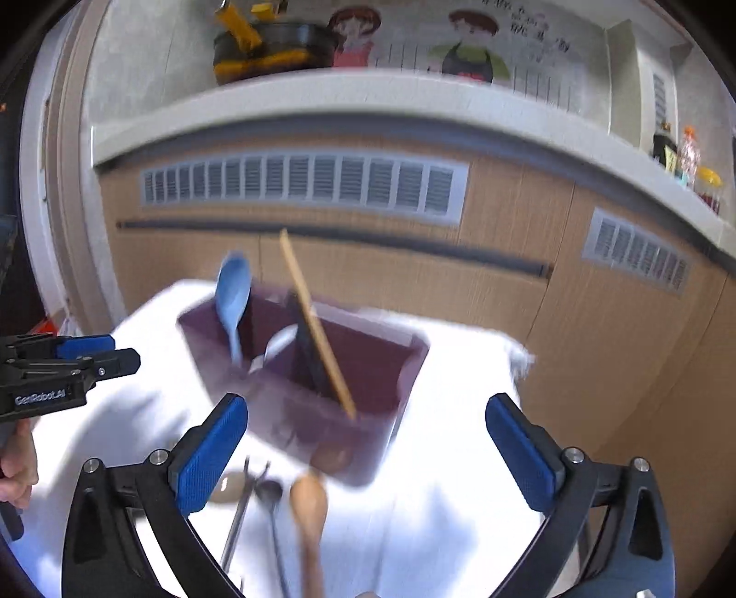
Is the spot at pixel (589, 401) set back farther from the camera than the spot at pixel (394, 195)?
(a) No
(b) Yes
-> b
From this vantage point, how far off is the spot at pixel (423, 376)?
(a) 15.9 cm
(b) 61.4 cm
(c) 31.2 cm
-> c
Which is closer to the camera if you compare the spot at pixel (213, 251) and the spot at pixel (336, 499)?
(a) the spot at pixel (336, 499)
(b) the spot at pixel (213, 251)
-> a
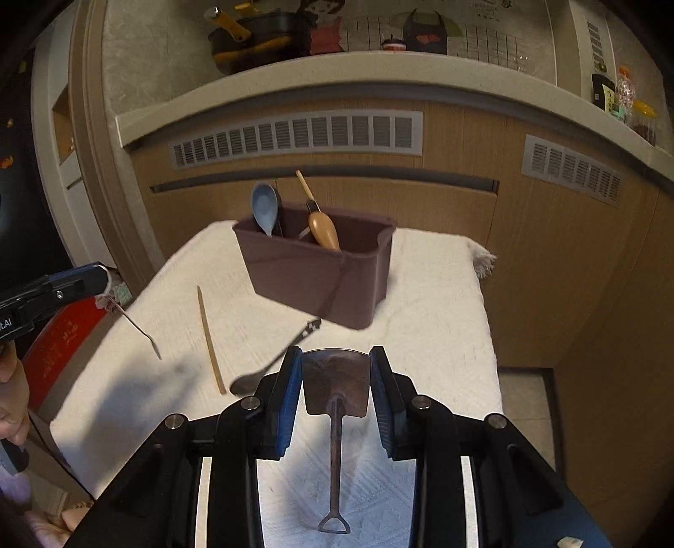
Is the spot at pixel (214, 403) set back farther from the camera than the spot at pixel (411, 427)?
(a) Yes
(b) No
-> a
From this vantage point, how far off is the spot at pixel (362, 427)?
(a) 29.1 cm
(b) 10.3 cm
(c) 14.6 cm
(d) 20.6 cm
-> d
Which is closer to the camera if you compare the spot at pixel (435, 262) and the spot at pixel (301, 221)?
(a) the spot at pixel (435, 262)
(b) the spot at pixel (301, 221)
-> b
